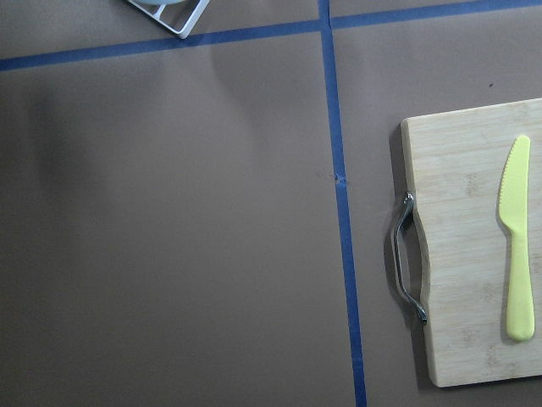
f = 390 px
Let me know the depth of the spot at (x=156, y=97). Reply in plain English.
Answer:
0.351 m.
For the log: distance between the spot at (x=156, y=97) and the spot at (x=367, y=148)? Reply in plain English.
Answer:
Estimated: 0.194 m.
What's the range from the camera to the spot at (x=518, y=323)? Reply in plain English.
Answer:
Looks like 0.340 m.
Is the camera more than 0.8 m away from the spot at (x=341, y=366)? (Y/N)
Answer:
N.
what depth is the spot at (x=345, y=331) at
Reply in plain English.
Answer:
0.363 m.
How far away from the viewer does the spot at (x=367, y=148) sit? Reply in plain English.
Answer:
Somewhere near 0.351 m.
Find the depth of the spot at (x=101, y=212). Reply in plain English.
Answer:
It's about 0.359 m away.
